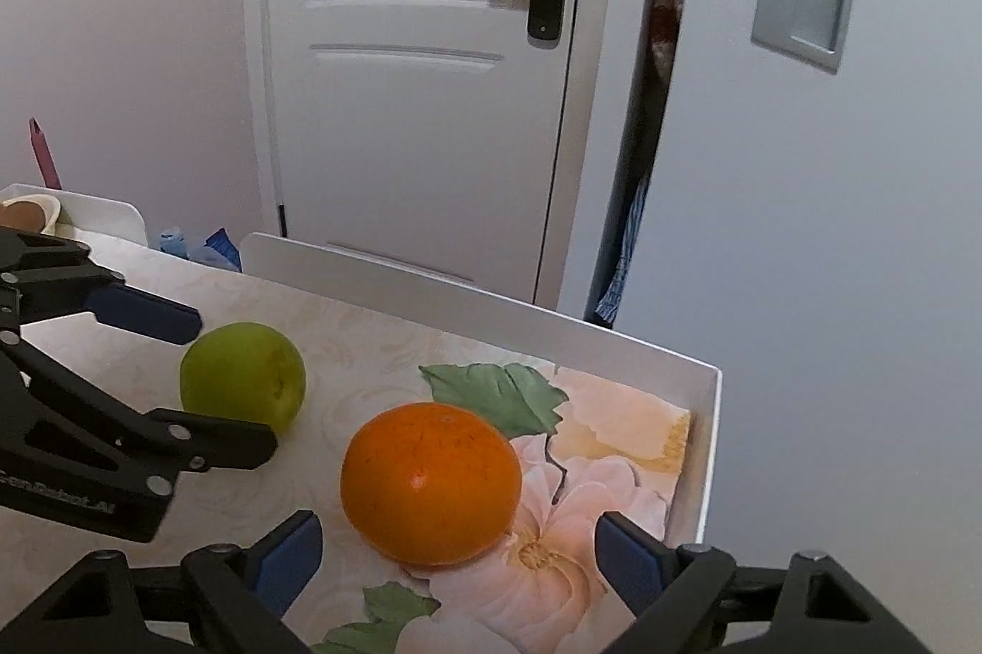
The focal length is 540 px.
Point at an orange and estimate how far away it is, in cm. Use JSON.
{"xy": [429, 481], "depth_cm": 16.2}
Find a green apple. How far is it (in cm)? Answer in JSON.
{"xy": [241, 371], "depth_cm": 19.5}
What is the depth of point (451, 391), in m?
0.25
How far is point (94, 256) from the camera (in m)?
0.34
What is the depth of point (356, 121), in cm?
117.1
